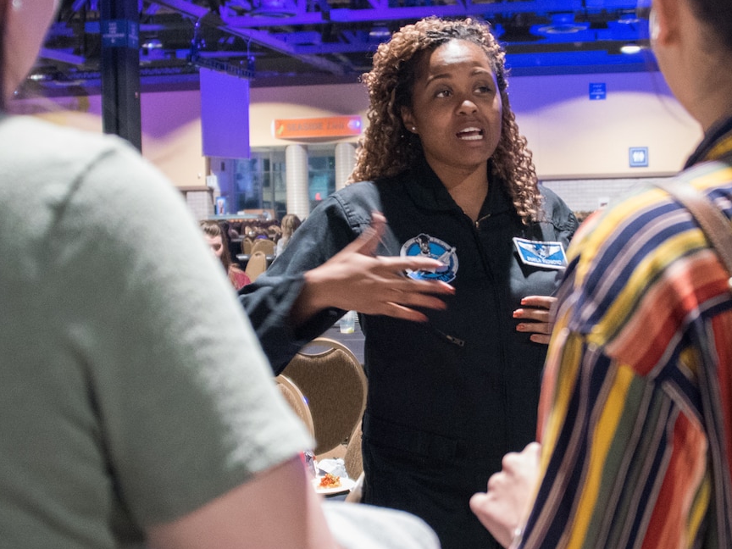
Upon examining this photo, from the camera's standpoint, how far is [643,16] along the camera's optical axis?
123 centimetres

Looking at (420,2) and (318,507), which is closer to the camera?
(318,507)

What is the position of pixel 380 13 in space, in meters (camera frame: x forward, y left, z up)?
(13.45, -0.20, 3.37)

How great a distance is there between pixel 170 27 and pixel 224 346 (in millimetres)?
14448

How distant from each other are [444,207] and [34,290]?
1.94 meters

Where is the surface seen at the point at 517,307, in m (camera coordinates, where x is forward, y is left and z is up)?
(2.52, -0.37, -0.08)

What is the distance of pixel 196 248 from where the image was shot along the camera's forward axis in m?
0.77

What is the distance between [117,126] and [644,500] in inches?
440

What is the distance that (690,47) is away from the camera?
1096mm

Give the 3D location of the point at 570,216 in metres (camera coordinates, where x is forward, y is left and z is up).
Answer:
(2.87, -0.57, 0.16)

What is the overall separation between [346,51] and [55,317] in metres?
15.4

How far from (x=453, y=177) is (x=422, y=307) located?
405mm

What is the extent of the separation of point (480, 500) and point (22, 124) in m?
0.68

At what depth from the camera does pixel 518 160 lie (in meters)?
2.75

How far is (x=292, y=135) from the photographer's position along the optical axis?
17058 mm

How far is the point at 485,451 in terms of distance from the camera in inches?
94.0

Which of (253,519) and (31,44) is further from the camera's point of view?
(31,44)

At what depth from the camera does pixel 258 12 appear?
13.2 m

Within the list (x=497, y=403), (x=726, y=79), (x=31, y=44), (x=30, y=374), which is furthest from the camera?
(x=497, y=403)

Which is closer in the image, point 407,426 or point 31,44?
point 31,44

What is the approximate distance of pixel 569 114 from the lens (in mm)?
15956

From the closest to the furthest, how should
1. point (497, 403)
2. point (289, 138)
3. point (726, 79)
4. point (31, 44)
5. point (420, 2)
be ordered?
point (31, 44)
point (726, 79)
point (497, 403)
point (420, 2)
point (289, 138)

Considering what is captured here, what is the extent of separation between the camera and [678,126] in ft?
48.5
